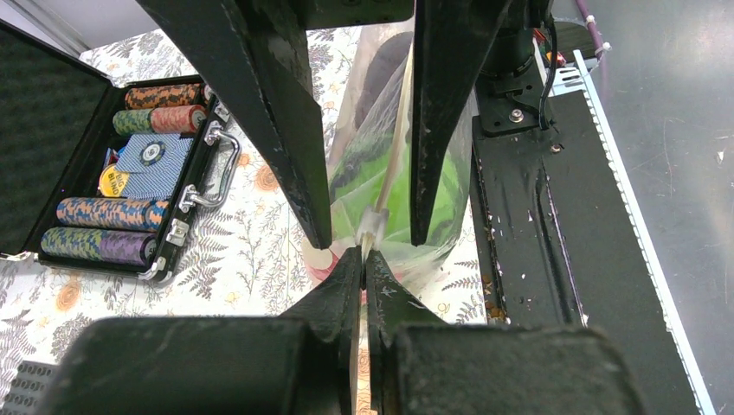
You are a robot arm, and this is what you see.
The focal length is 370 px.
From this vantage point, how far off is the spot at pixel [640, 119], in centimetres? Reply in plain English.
About 36 cm.
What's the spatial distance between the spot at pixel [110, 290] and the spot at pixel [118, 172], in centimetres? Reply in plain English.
16 cm or so.
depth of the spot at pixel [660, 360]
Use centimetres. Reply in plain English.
Looks like 28 cm.
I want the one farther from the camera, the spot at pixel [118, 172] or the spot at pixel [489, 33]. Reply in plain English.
Looks like the spot at pixel [118, 172].
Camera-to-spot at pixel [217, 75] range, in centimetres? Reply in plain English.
About 8 cm from the camera.
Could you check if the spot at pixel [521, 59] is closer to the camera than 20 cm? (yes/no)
No.
